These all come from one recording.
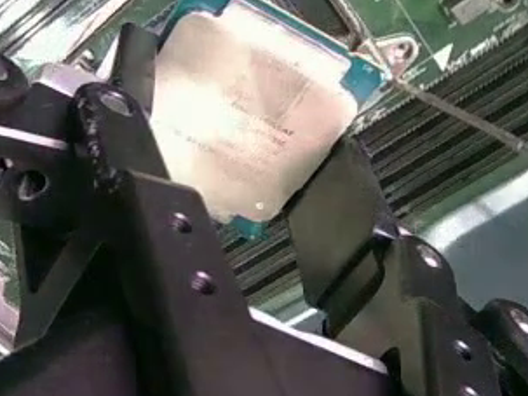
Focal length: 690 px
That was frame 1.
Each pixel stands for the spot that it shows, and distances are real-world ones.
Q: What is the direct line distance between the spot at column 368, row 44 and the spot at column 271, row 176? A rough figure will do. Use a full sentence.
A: The real-world distance between the spot at column 368, row 44 and the spot at column 271, row 176 is approximately 8 cm.
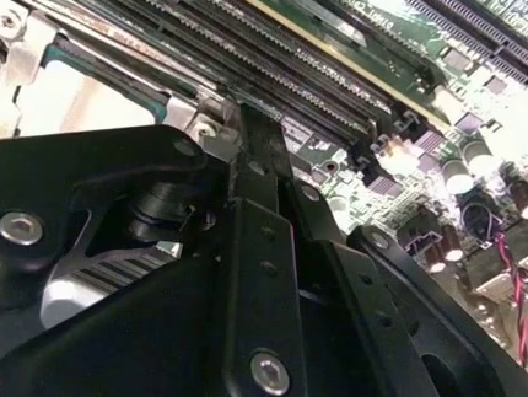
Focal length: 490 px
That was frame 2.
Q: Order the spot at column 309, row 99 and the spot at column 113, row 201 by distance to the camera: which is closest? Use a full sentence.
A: Depth-wise, of the spot at column 309, row 99 and the spot at column 113, row 201, the nearer is the spot at column 113, row 201.
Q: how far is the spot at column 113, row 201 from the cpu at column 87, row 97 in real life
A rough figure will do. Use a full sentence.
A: The actual distance between the cpu at column 87, row 97 and the spot at column 113, row 201 is close to 7 cm.
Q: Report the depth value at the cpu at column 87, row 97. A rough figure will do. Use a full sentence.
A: The camera's distance to the cpu at column 87, row 97 comes out to 15 cm.
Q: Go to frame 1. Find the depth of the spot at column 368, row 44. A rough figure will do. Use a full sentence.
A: Relative to the camera, the spot at column 368, row 44 sits at a depth of 21 cm.
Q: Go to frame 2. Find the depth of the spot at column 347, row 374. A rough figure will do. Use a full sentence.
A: Relative to the camera, the spot at column 347, row 374 sits at a depth of 8 cm.
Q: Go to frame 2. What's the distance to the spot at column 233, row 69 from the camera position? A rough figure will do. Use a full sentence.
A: Measured from the camera, the spot at column 233, row 69 is 15 cm away.
